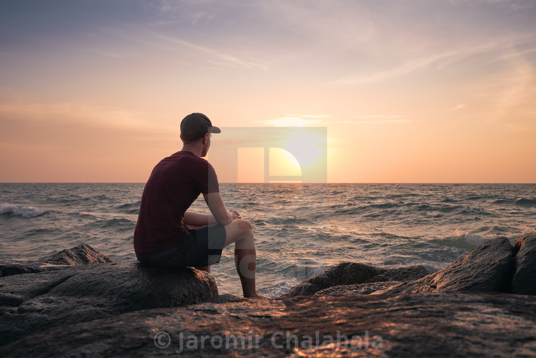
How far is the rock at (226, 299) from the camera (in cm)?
300.6
